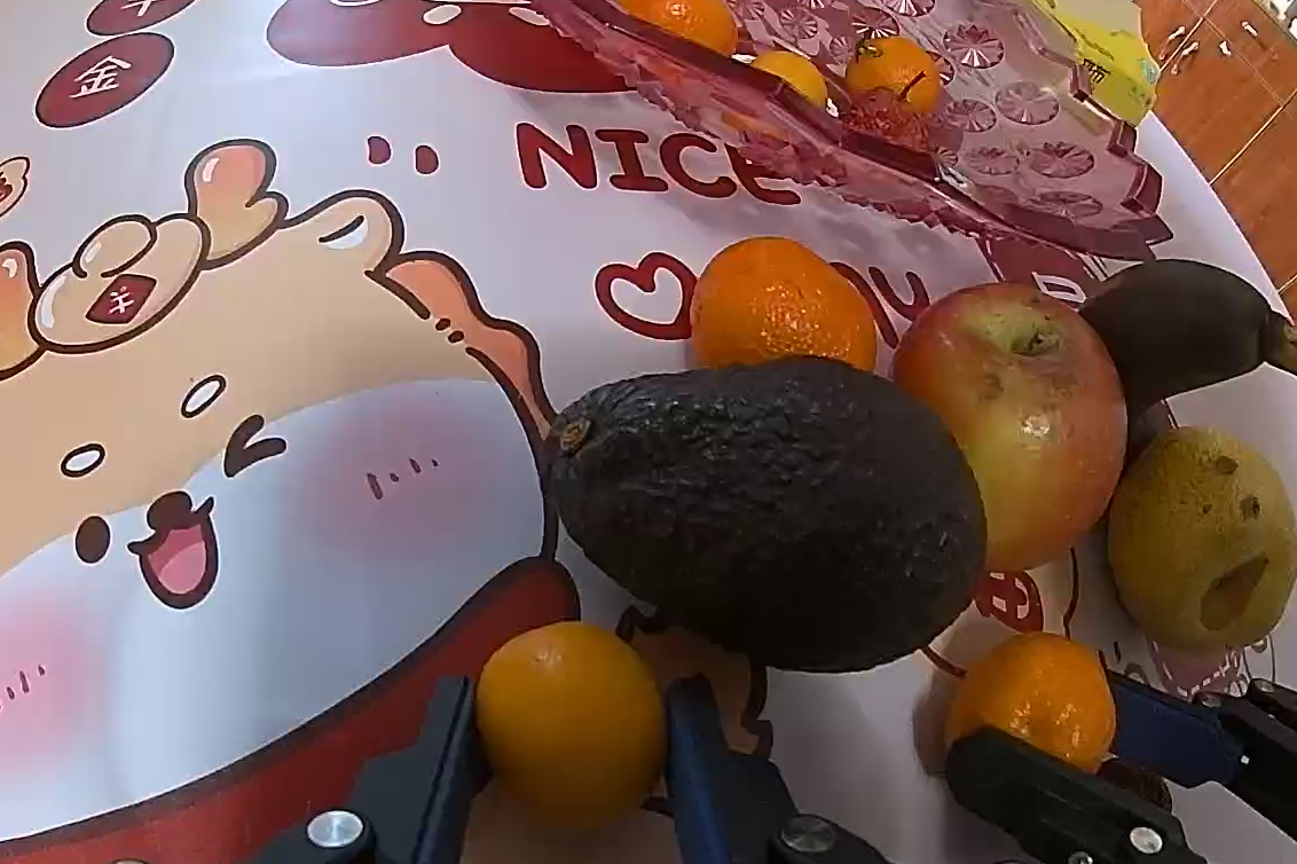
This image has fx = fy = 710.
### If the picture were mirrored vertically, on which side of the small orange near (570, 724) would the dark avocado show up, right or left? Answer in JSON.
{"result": "right"}

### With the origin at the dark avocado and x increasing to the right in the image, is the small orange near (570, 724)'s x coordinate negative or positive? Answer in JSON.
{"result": "negative"}

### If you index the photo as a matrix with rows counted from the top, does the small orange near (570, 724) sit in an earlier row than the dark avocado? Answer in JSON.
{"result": "no"}

